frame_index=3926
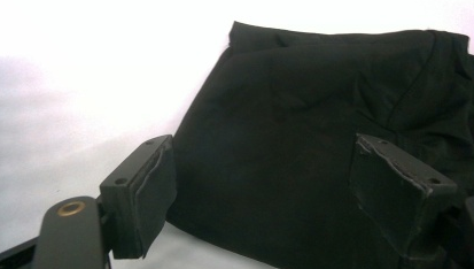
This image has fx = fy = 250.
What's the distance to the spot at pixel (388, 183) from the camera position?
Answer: 7 cm.
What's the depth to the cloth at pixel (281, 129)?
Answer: 15 cm.
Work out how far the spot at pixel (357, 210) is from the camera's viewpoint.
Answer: 12 cm.
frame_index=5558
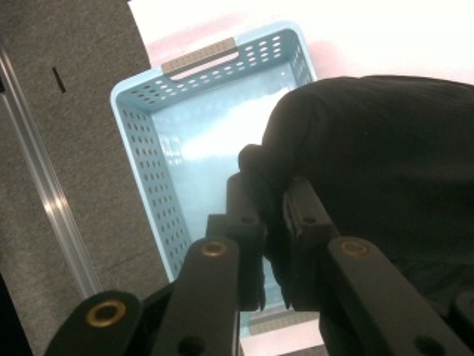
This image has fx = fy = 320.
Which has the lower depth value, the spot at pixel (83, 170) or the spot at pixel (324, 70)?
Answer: The spot at pixel (324, 70).
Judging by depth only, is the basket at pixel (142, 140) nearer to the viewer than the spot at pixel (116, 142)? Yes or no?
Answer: Yes.
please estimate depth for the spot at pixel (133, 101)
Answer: 36 cm.
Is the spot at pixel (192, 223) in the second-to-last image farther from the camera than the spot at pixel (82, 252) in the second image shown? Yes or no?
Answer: No.
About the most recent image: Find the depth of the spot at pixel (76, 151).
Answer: 110 cm.
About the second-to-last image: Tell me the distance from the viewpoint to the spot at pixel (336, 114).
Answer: 17 cm.
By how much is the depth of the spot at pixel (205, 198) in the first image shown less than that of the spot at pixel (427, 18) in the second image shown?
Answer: 27 cm.
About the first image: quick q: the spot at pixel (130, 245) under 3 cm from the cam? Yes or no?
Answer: No.
